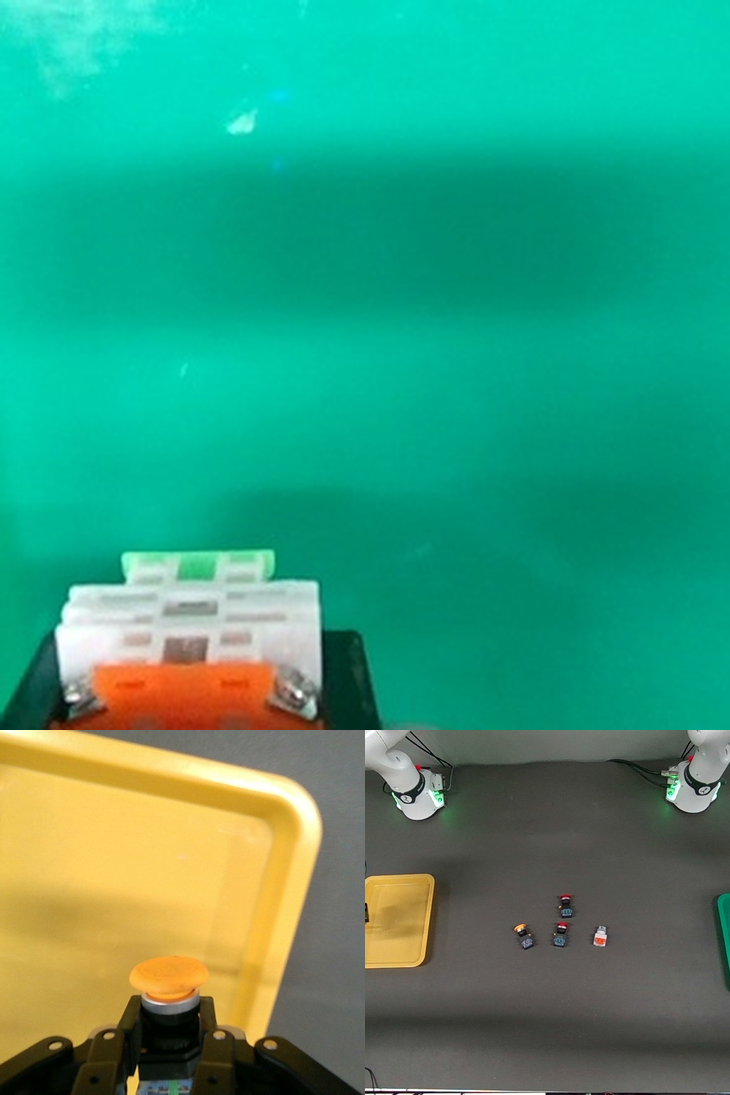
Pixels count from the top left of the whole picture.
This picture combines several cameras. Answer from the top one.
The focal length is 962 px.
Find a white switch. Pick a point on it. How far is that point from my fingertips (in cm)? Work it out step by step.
Where the fingertips would meet: pixel (205, 726), depth ~ 16.4 cm
White switch: pixel (189, 622), depth ~ 13.8 cm
Forward = object depth - fingertip depth = 13.8 - 16.4 = -2.6 cm
Right of the fingertips ~ -0.1 cm
Down from the fingertips ~ -2.5 cm
Distance = sqrt(forward**2 + right**2 + down**2) = sqrt((-2.6)**2 + (-0.1)**2 + (-2.5)**2) = 3.6 cm
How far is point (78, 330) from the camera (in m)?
0.187
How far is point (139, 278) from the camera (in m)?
0.183
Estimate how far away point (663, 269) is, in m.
0.178
